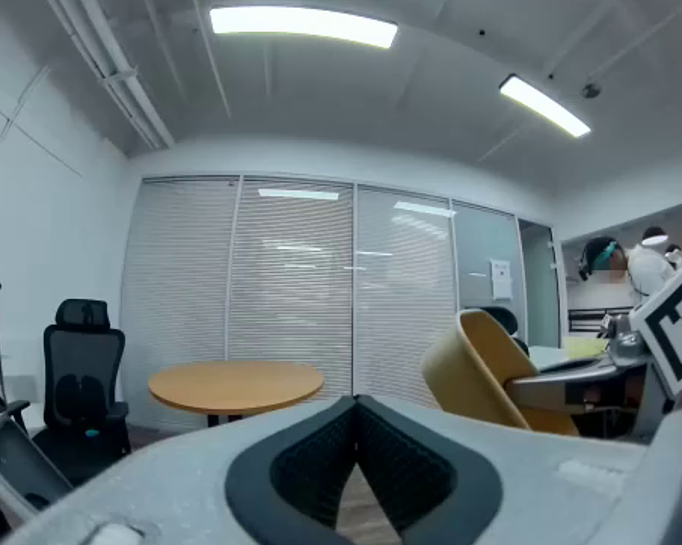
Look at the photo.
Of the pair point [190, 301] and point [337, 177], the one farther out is point [337, 177].
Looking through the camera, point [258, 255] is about 197 cm away.
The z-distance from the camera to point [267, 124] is 219 cm.
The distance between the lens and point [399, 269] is 213 cm.
